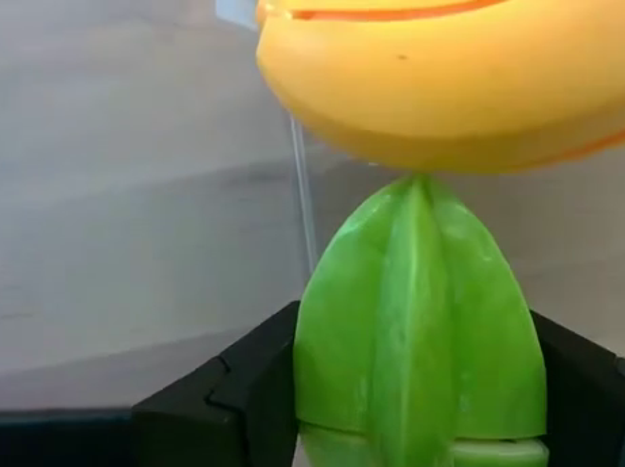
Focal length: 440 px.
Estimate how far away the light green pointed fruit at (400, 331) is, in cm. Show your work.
Actual size ≈ 4.3 cm
Opposite edges: (297, 331), (533, 331)
Apparent size = 533 - 297 = 236 px
Depth = focal length × actual size / apparent size = 440 × 4.3 / 236 = 8.0 cm
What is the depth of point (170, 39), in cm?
9.8
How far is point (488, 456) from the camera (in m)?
0.077
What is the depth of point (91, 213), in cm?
10.7
